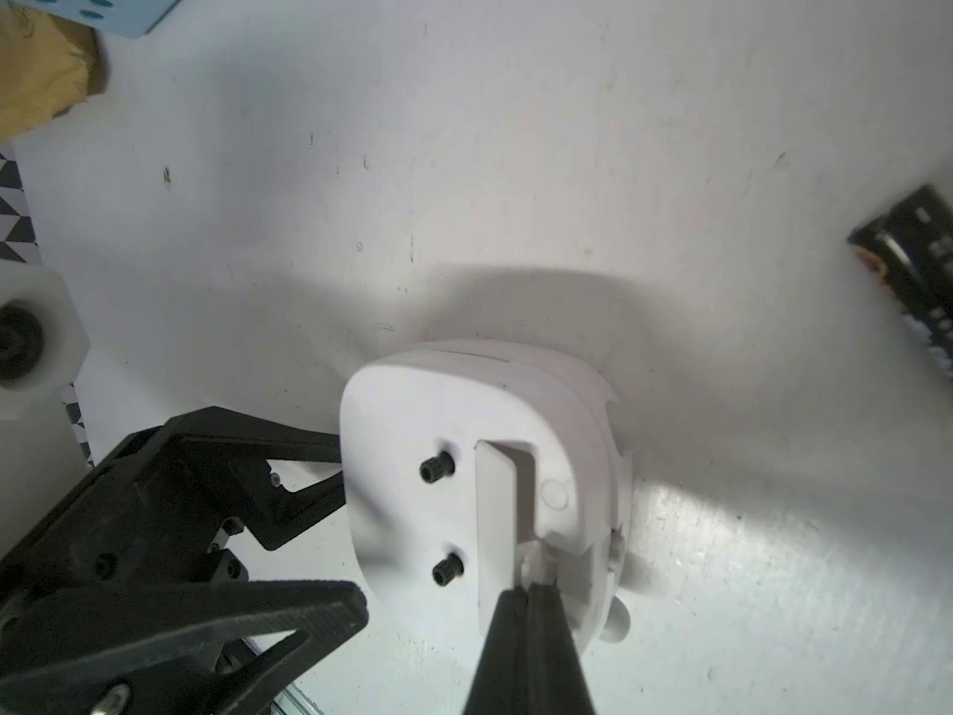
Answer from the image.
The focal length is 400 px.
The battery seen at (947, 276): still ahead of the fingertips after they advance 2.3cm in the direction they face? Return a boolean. false
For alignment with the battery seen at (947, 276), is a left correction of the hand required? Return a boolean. false
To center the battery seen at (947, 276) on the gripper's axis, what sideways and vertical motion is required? right: 7.8cm / up: 6.9cm
